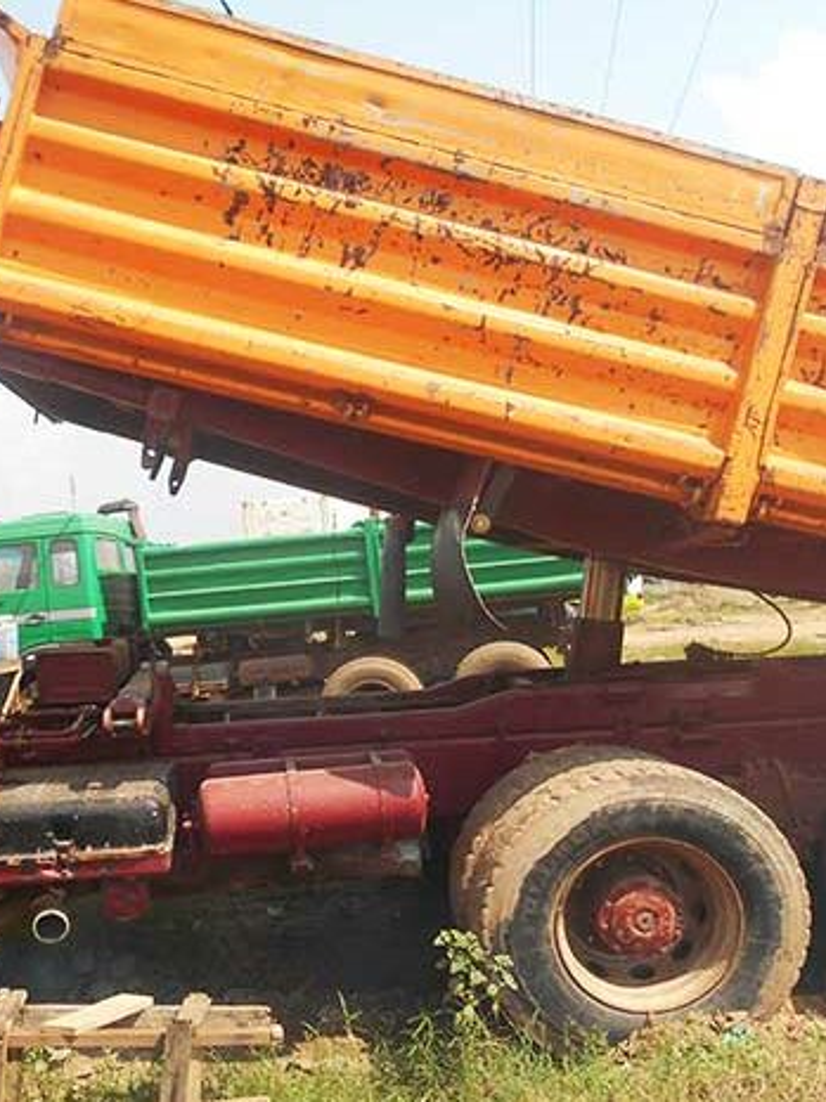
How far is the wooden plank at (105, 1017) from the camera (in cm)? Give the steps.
Edges: (47, 1032), (152, 997)
Actual span ≈ 34.3 cm
Apparent span = √((152 - 47)² + (1032 - 997)²) = 111 px
Focal length ≈ 1040 px
Depth = focal length × actual span / apparent span = 1040 × 34.3 / 111 = 321.4 cm
